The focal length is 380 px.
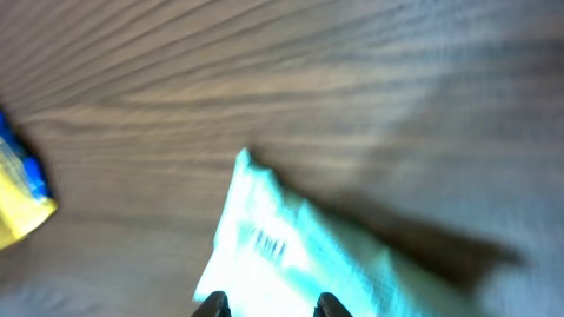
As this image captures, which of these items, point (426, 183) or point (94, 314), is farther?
point (94, 314)

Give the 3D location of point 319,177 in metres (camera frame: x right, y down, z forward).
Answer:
(0.016, 0.008, 0.162)

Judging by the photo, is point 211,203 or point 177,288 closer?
point 211,203

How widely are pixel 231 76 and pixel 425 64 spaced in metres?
0.079

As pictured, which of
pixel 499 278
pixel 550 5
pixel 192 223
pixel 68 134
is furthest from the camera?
pixel 68 134

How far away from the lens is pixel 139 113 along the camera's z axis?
0.203 meters

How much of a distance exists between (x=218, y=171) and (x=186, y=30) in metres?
0.067

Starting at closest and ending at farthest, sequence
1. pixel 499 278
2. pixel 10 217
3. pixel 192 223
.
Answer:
pixel 499 278 < pixel 192 223 < pixel 10 217

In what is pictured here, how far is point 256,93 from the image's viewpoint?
163 millimetres

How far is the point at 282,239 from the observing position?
16.0 cm

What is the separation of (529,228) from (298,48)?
10.2cm

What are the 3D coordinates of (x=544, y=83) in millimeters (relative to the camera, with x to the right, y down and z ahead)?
(77, -22, 114)

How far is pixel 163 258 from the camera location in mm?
239

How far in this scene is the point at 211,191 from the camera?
0.644 feet

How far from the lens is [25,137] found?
0.272 metres

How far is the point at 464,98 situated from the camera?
12.6 centimetres

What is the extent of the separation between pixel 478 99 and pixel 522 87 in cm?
1.2

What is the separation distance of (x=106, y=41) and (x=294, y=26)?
0.108 m

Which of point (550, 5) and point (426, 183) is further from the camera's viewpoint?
point (426, 183)

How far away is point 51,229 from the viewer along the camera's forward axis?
11.87 inches

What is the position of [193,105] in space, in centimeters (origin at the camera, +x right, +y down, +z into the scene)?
(-4.2, -2.5, 18.2)

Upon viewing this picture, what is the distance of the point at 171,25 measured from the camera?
6.80 inches

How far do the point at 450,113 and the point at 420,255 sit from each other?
0.058 meters
